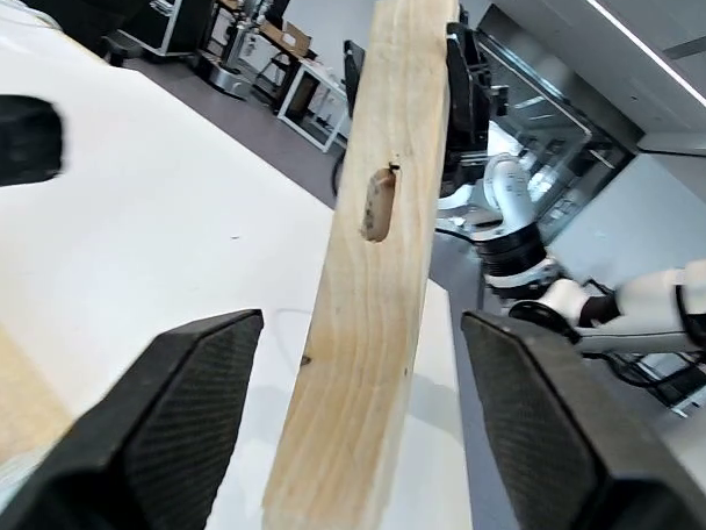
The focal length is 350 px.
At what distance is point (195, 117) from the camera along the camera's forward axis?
2.132ft

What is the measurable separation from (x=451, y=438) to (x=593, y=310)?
0.188m

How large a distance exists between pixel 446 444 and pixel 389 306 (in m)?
0.305

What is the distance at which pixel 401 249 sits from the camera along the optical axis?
0.333 feet

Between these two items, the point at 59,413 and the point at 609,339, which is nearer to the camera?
the point at 59,413

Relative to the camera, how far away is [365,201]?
0.348 ft

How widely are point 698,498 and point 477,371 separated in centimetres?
5.4

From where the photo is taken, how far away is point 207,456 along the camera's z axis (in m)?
0.069

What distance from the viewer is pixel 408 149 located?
0.113 meters

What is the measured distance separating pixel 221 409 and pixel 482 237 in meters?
0.317

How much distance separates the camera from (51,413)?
0.524 ft

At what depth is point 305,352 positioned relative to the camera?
90mm

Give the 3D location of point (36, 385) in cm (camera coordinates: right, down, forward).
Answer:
(-15.2, 5.8, 16.5)

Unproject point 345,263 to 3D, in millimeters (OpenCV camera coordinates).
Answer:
(-2, 0, 100)

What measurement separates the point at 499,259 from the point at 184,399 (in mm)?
340

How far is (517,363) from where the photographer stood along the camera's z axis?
67mm

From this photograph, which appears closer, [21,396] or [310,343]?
[310,343]

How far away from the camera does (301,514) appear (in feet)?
0.259

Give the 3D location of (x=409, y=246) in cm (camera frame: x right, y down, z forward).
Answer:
(1.6, -0.5, 10.2)

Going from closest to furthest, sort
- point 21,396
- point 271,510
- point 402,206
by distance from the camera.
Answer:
point 271,510 < point 402,206 < point 21,396

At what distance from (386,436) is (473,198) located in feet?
0.939

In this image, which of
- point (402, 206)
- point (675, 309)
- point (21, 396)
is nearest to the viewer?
point (402, 206)

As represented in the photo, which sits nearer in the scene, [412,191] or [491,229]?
[412,191]
